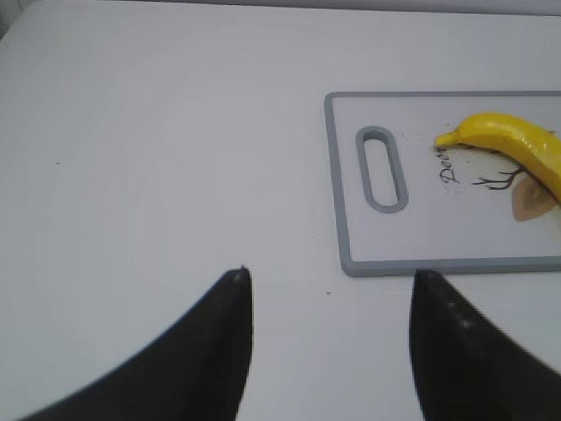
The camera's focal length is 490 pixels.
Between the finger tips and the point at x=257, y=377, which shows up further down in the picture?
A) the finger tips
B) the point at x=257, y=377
B) the point at x=257, y=377
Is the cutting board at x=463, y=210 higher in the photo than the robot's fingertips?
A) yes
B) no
A) yes
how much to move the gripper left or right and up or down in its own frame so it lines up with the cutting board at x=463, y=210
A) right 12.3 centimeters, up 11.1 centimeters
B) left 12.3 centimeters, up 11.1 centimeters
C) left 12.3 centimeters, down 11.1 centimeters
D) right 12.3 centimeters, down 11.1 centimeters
D) right 12.3 centimeters, down 11.1 centimeters
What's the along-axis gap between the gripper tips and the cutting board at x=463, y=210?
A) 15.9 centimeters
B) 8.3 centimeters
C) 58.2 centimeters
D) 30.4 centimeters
D) 30.4 centimeters
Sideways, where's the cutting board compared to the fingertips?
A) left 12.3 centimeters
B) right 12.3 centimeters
B) right 12.3 centimeters
